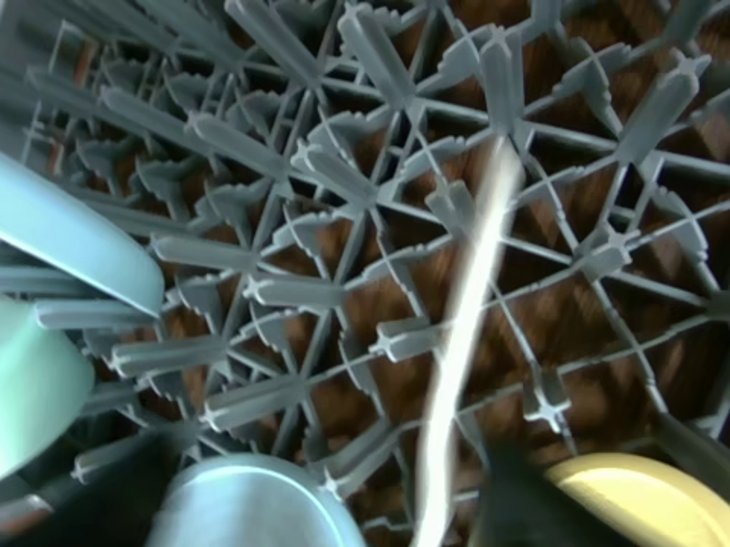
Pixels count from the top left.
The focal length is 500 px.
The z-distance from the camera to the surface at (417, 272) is two hundred fifty-four millimetres.
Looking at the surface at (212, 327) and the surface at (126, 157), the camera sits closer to the surface at (212, 327).
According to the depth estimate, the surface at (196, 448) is two hundred seventy-one millimetres from the camera.
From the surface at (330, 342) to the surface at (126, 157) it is one hundred eighty-nine millimetres.
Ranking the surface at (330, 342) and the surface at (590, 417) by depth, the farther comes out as the surface at (330, 342).
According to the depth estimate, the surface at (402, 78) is two hundred twenty-nine millimetres from the camera.
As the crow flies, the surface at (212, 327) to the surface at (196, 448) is sixty-nine millimetres.
